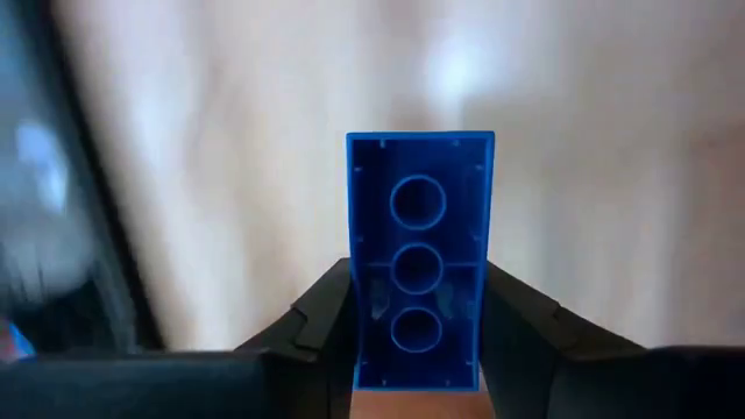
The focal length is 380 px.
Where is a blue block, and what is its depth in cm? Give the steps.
Location: (417, 172)
Edges: (352, 261), (484, 261)
Span in pixels = 484 - 352 = 132 px
Real span: about 3.0 cm
Distance = focal length * real span / span in pixels = 380 * 3.0 / 132 = 8.6 cm
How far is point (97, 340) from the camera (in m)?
0.275
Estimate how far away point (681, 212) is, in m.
0.153
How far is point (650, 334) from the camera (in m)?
0.174
